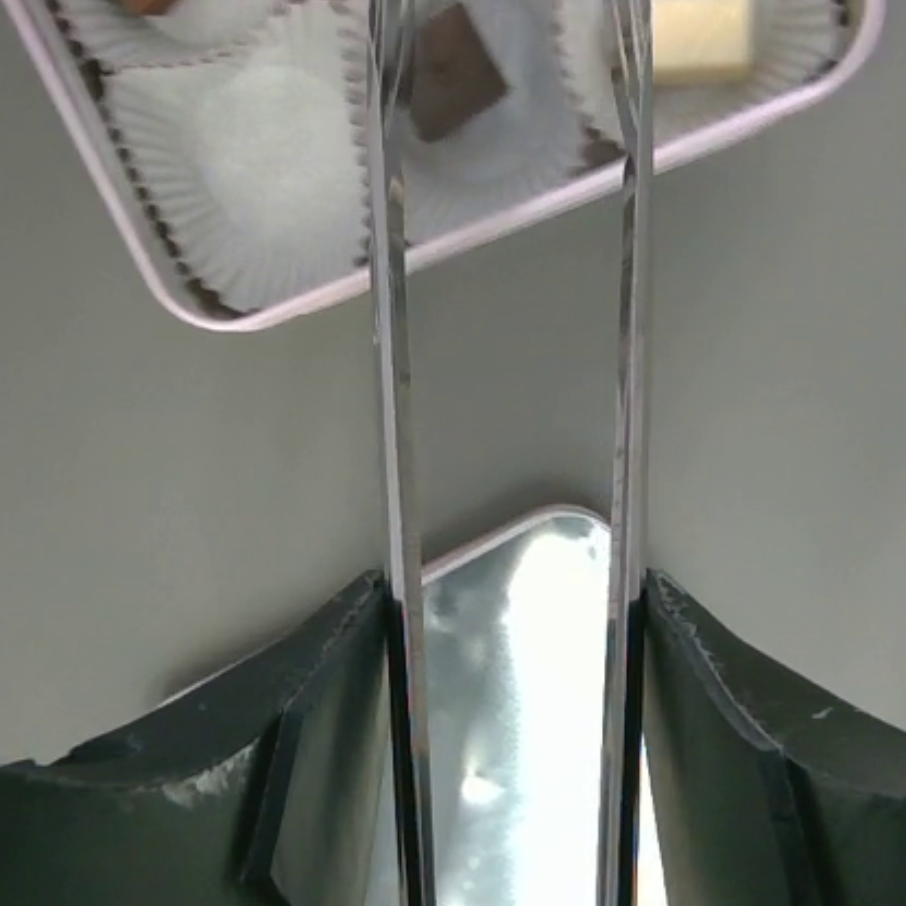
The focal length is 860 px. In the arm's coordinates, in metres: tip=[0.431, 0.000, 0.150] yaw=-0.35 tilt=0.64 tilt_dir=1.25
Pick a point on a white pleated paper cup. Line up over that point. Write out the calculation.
White pleated paper cup: at (795, 31)
Going straight down, the gripper lands at: (528, 451)
Gap right in the image ≈ 0.067 m
Gap up in the image ≈ 0.113 m
Image right, in the arm's axes = (cos(yaw), sin(yaw)) = (cos(-0.35), sin(-0.35)) = (0.939, -0.343)
Image up, in the arm's axes = (-sin(yaw), cos(yaw)) = (0.343, 0.939)
Move = gap right * image right + gap up * image up = 0.067 * (0.939, -0.343) + 0.113 * (0.343, 0.939) = (0.102, 0.083) m
New position = tip + move = (0.431, 0.000) + (0.102, 0.083) = (0.533, 0.083) m
Length of the move = sqrt(0.102^2 + 0.083^2) = 0.132 m
Already lined up (within 0.02 m)? 0.132 >= 0.02, so no
